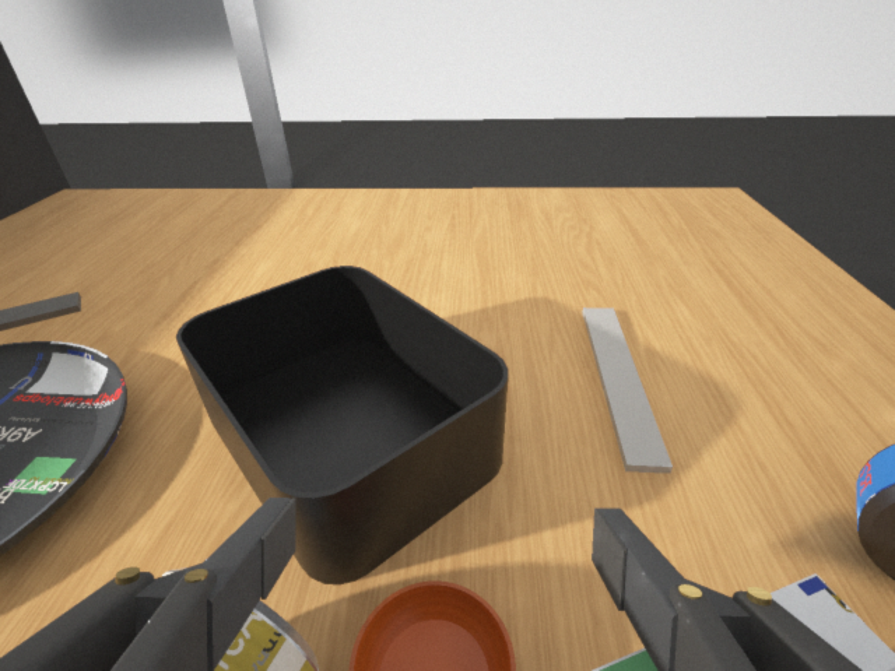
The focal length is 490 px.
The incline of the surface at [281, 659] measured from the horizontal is 57°.
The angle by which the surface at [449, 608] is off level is 52°.
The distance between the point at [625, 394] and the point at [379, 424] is 17 cm.
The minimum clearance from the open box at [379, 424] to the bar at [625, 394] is 7 cm.
